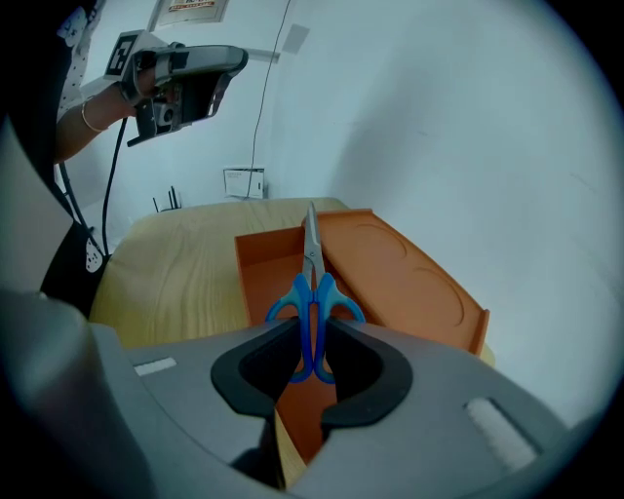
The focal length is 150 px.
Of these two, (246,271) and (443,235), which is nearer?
(246,271)

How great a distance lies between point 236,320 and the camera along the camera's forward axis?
0.481 ft

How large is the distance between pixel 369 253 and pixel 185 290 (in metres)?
0.244

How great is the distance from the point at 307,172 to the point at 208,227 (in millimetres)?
496

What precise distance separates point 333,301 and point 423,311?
10.6cm

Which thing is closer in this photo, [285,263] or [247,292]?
[247,292]

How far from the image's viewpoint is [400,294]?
13.8cm

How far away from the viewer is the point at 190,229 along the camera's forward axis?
0.246 meters

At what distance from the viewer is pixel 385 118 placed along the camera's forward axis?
0.879ft

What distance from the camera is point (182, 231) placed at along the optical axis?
23.7 centimetres

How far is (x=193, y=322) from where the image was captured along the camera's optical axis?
0.129 metres

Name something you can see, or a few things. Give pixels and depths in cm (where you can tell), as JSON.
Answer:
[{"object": "open container", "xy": [418, 291], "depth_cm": 14.2}, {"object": "scissors", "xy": [310, 248]}]

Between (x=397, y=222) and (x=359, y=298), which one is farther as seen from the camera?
(x=397, y=222)

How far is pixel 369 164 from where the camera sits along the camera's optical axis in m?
0.348

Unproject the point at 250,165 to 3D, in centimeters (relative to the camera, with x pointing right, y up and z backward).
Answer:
(-44.8, 57.4, -91.1)

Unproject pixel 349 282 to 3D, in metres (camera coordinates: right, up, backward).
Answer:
(0.036, -0.036, -0.145)

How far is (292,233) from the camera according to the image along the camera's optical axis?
20.6 cm

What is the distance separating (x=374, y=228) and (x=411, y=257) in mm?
71
